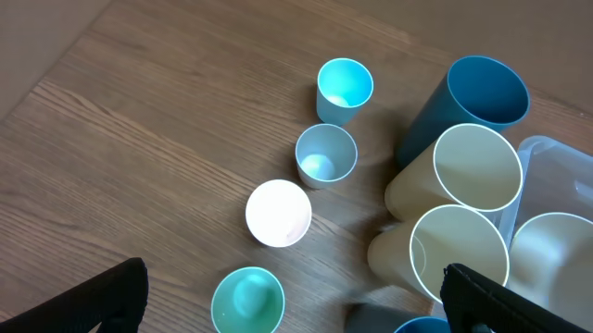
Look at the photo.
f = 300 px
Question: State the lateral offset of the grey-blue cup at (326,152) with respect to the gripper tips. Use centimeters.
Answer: Right by 4.1cm.

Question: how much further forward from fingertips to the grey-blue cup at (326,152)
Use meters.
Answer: 0.333m.

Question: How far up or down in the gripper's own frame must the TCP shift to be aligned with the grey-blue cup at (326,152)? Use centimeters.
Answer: Down by 10.1cm.

